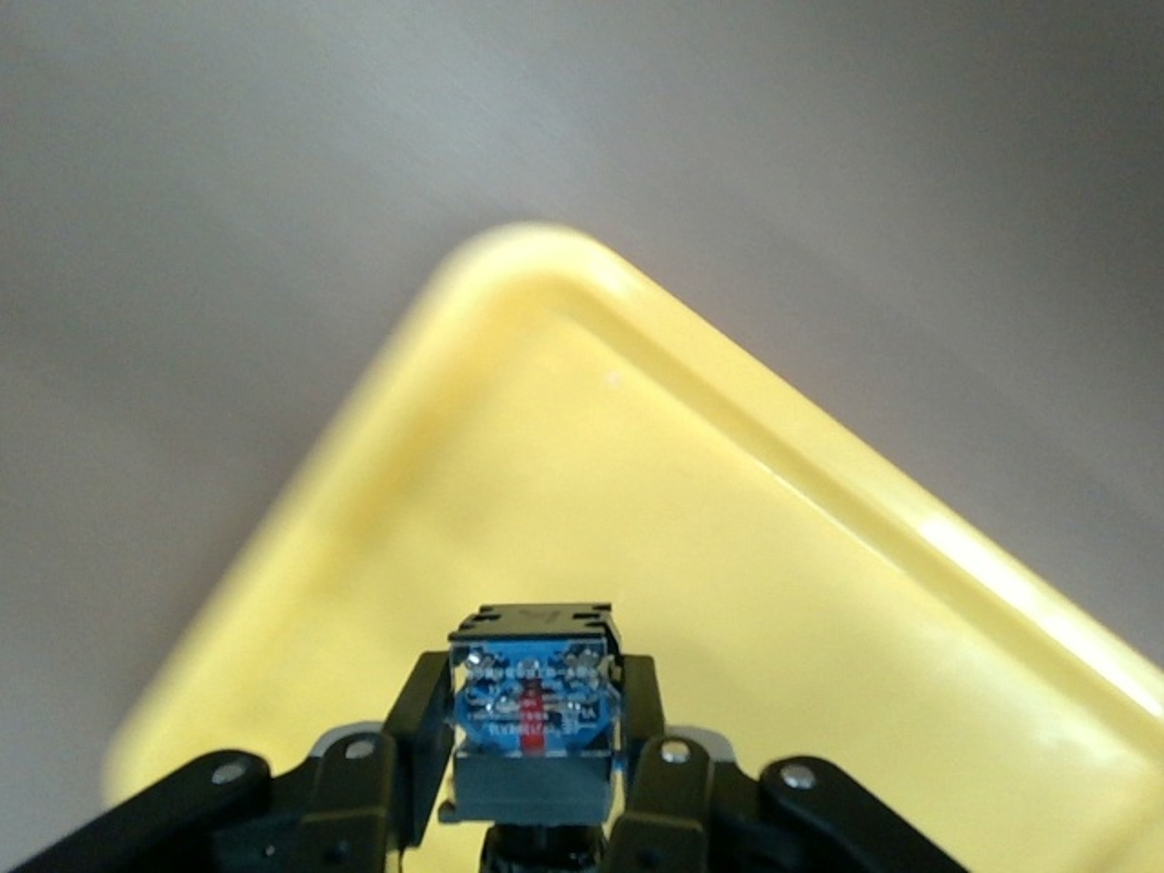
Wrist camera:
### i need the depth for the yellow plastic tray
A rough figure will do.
25 centimetres

